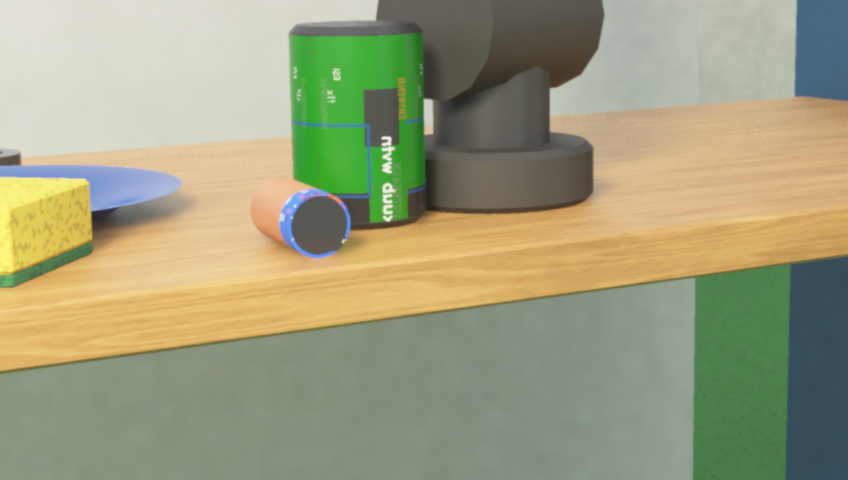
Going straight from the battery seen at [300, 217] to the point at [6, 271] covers 14.4 centimetres.
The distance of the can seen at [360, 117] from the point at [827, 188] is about 31.2 centimetres.
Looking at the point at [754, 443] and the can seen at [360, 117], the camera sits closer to the can seen at [360, 117].
